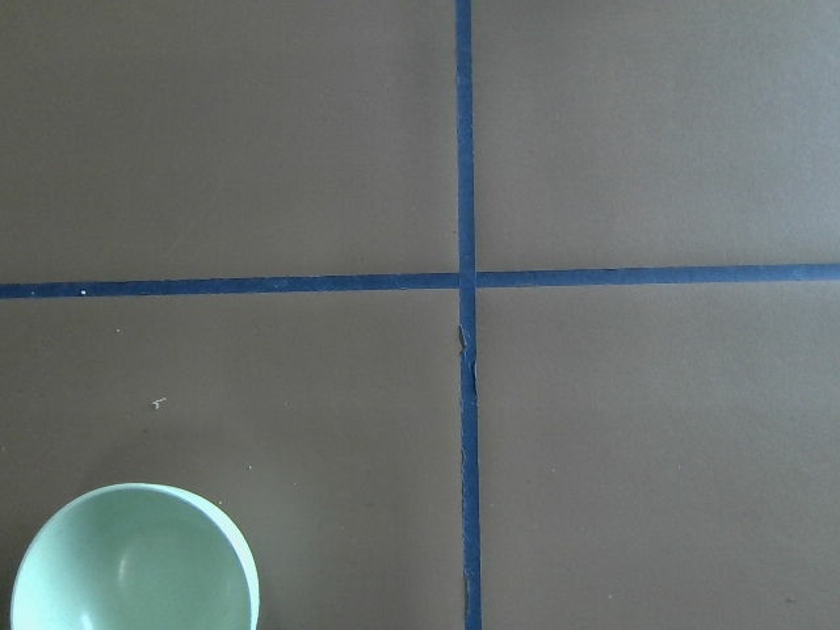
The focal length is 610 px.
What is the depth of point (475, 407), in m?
0.377
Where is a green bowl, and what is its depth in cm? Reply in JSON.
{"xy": [135, 557], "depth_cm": 37.5}
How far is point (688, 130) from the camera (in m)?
0.383
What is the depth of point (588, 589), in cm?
36.4
